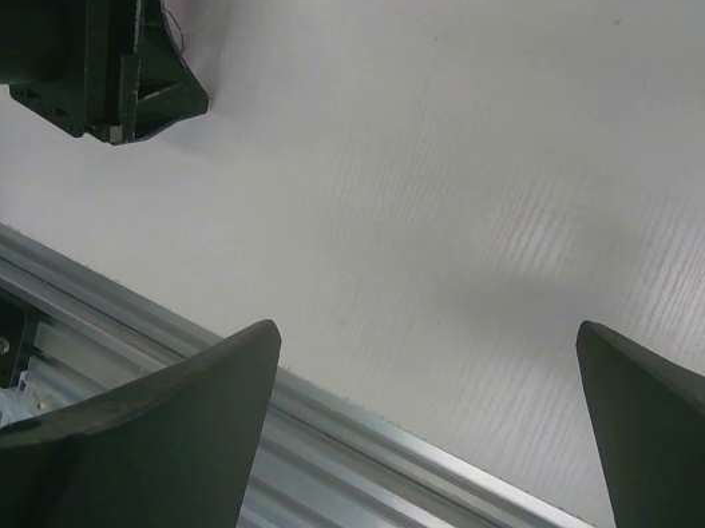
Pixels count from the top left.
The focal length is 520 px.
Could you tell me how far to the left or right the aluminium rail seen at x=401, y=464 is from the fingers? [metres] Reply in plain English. The horizontal offset in the image from the tool tip to the aluminium rail seen at x=401, y=464 is 0.014 m to the left.
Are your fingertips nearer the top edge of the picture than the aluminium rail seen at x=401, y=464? Yes.
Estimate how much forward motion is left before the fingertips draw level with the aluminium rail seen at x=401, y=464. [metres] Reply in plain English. Along where the gripper points, the separation between its tips and the aluminium rail seen at x=401, y=464 is 0.031 m.
